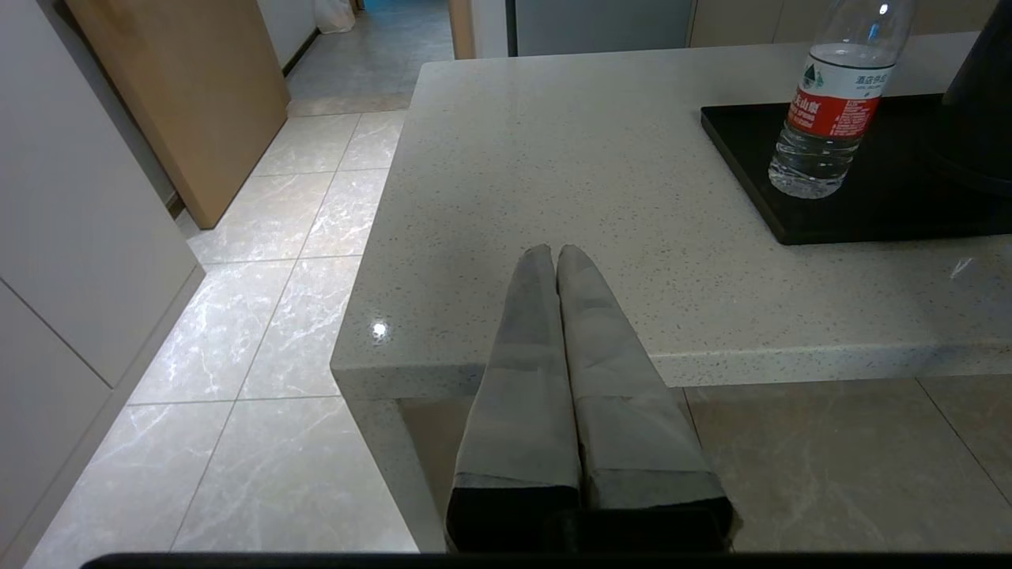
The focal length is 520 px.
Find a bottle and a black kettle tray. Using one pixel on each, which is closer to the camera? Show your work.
Bottle: pixel (855, 50), depth ≈ 40.1 cm
Black kettle tray: pixel (894, 204), depth ≈ 47.3 cm
Depths: 40.1 < 47.3
Closer to the camera: bottle
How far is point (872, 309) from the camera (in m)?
0.386
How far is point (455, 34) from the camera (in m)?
2.532
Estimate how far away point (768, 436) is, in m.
1.227
